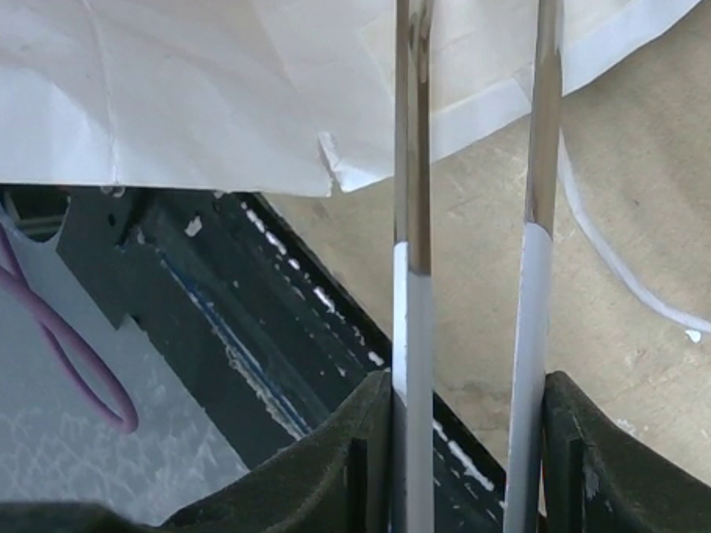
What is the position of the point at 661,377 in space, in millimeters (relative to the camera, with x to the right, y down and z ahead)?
(102, 37, 211)

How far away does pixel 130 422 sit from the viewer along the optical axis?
370mm

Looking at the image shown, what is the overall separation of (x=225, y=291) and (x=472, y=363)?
0.136m

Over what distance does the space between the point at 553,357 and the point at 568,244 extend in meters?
0.042

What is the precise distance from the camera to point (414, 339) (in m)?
0.131

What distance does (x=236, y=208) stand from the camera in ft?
1.076

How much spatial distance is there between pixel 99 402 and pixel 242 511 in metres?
0.376

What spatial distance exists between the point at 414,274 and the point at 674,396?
0.417 feet

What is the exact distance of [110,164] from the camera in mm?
179

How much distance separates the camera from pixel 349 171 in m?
0.201

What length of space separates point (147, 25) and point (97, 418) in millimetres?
301

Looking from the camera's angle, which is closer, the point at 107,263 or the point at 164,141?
the point at 164,141

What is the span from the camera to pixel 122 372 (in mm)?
407

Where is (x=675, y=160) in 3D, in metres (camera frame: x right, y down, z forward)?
(0.099, -0.033, 0.197)

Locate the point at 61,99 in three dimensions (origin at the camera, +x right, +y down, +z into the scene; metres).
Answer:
(-0.068, -0.039, 0.177)

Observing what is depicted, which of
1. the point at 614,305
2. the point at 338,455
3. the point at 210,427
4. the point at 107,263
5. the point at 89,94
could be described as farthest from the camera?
the point at 107,263

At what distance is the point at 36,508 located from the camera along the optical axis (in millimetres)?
38

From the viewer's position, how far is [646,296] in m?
0.210

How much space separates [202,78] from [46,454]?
379mm

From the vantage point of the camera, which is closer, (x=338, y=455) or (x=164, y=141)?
(x=338, y=455)

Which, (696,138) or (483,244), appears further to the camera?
(483,244)

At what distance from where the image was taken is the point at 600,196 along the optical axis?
21.5cm

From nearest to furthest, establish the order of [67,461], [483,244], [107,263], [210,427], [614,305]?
[614,305], [483,244], [210,427], [107,263], [67,461]
